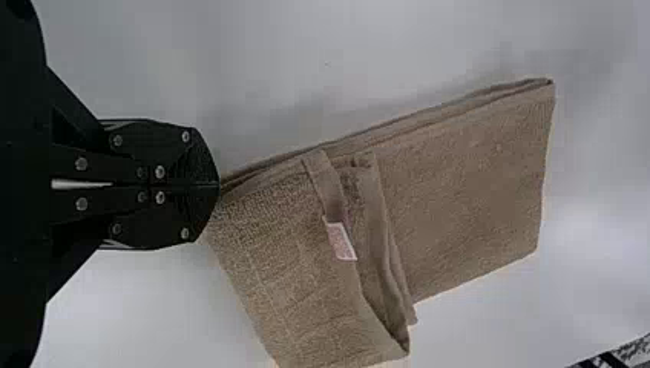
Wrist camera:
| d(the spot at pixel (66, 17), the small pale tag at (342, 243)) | 8.1 in. |
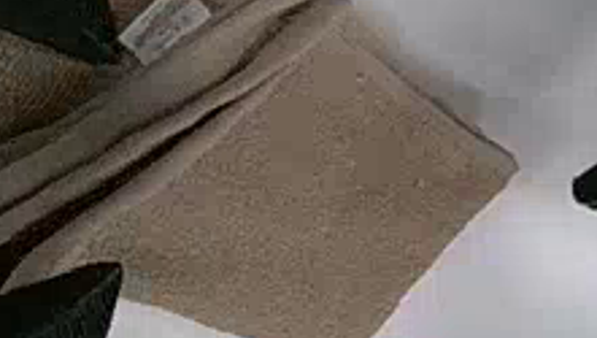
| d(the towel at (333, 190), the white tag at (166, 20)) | 4.9 in. |
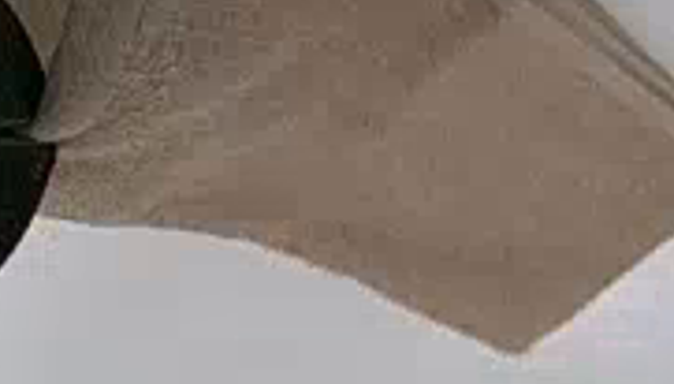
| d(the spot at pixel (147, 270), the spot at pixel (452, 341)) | 7.6 in. |
